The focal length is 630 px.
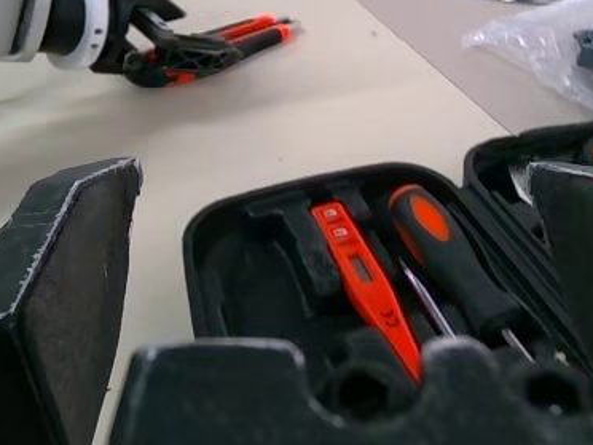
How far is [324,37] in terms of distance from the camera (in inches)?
19.83

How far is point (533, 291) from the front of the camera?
26.5 cm

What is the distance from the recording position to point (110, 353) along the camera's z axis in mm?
85

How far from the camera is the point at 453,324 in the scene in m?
0.26

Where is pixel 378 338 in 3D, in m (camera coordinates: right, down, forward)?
(0.032, 0.044, 0.251)

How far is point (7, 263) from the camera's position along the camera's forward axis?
0.06 m

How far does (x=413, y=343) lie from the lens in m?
0.25

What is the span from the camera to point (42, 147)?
0.38 m

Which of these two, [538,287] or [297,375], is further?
[538,287]

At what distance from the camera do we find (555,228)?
95 mm

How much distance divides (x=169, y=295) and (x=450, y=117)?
228mm

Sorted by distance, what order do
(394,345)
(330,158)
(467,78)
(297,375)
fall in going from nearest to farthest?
(297,375), (394,345), (330,158), (467,78)

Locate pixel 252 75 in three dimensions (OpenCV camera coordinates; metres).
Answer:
(-0.031, -0.108, 0.453)

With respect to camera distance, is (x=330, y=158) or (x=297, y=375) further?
(x=330, y=158)

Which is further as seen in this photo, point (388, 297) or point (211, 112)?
point (211, 112)

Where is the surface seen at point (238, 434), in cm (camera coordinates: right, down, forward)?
(-0.4, 1.5, 4.7)

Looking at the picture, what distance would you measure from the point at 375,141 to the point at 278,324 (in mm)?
168

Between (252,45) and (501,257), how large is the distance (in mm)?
266

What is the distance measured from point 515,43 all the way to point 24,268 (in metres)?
0.48

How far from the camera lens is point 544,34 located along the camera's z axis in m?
0.47

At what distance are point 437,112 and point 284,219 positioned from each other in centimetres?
18.1

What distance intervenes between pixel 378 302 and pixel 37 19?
23.4 centimetres

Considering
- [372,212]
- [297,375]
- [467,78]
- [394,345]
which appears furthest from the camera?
[467,78]
